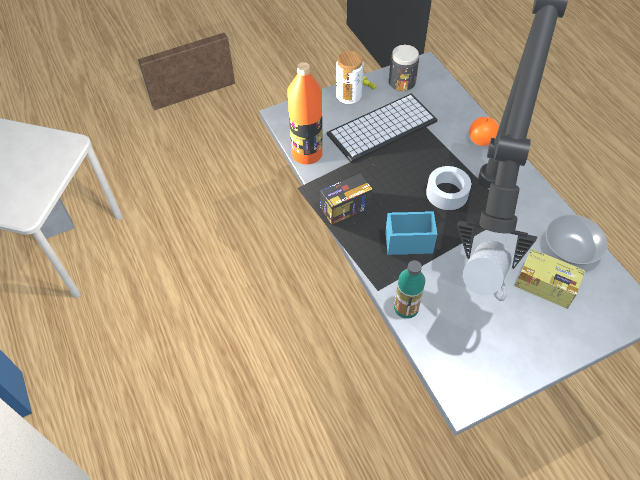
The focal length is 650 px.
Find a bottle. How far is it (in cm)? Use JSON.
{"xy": [409, 291], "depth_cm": 143.4}
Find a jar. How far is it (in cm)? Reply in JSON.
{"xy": [349, 77], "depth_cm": 185.7}
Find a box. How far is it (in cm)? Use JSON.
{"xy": [346, 198], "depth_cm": 164.7}
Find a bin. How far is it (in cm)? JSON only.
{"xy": [411, 240], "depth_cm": 159.0}
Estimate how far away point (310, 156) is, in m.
1.789
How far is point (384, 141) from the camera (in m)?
1.841
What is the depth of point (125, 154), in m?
2.887
